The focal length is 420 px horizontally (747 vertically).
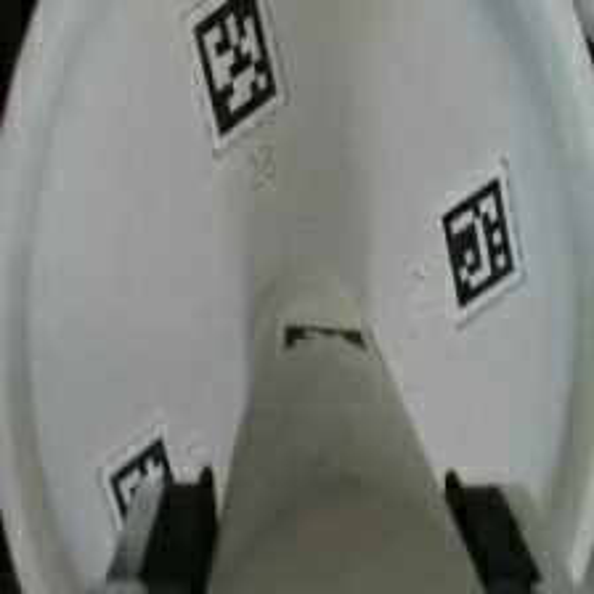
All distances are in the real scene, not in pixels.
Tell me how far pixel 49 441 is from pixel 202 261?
0.064 m

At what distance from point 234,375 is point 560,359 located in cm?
11.6

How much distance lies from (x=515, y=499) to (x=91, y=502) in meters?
0.135

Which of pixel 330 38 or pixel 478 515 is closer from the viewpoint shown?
pixel 478 515

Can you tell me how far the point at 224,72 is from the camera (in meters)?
0.135

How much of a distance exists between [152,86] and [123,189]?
0.070 feet

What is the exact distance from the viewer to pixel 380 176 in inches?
5.55

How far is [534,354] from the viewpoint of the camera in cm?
15.0

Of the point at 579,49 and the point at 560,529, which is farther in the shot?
the point at 560,529

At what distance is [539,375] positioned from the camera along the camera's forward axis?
0.151m

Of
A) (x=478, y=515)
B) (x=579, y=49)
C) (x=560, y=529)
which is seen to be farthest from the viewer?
(x=560, y=529)

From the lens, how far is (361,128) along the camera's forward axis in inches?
5.47

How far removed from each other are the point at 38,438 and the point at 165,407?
4.3cm

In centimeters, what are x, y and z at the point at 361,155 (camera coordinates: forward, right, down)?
(14.0, 2.0, -2.6)

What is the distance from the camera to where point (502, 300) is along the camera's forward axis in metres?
0.147

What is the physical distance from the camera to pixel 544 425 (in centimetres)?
15.3

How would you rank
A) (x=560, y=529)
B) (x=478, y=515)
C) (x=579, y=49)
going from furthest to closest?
1. (x=560, y=529)
2. (x=579, y=49)
3. (x=478, y=515)

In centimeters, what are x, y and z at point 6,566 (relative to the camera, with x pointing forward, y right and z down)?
(15.1, -10.7, 5.6)

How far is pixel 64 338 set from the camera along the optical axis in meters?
0.142

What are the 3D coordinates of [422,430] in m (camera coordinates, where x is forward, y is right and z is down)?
(0.151, 0.044, 0.028)

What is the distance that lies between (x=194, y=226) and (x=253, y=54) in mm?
37

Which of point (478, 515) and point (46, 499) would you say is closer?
point (478, 515)

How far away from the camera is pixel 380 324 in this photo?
0.147 metres
